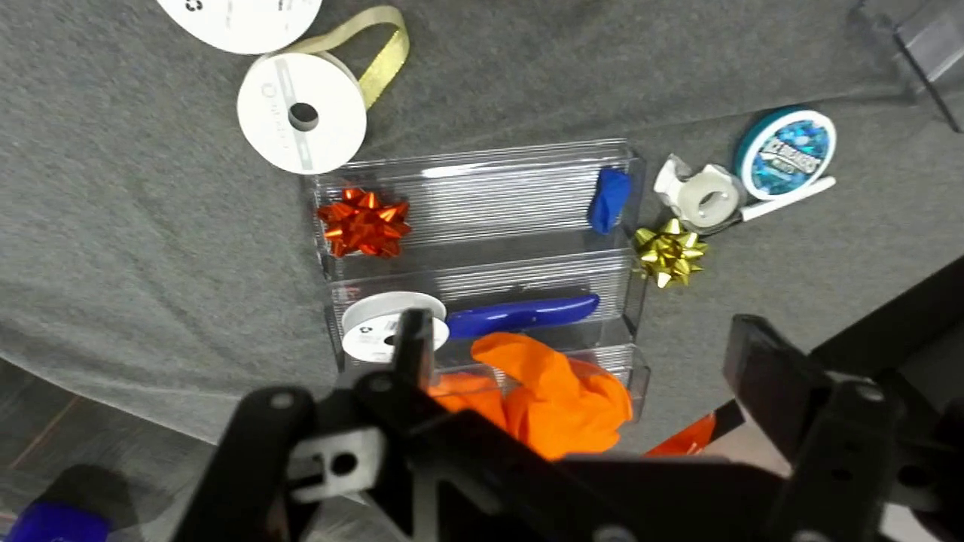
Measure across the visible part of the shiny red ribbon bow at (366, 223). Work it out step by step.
Physical size ≈ 6.3 cm
Endpoints: (323, 223), (407, 223)
Apparent size = 407 - 323 = 84 px
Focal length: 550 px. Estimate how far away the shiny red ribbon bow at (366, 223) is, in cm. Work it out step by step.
Depth = focal length * physical size / apparent size = 550 * 6.3 / 84 = 41.2 cm
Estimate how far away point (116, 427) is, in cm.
154.9
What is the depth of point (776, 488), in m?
0.088
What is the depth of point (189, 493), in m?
1.766
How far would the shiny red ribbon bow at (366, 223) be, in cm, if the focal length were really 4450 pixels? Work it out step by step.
Depth = focal length * physical size / apparent size = 4450 * 6.3 / 84 = 333.8 cm
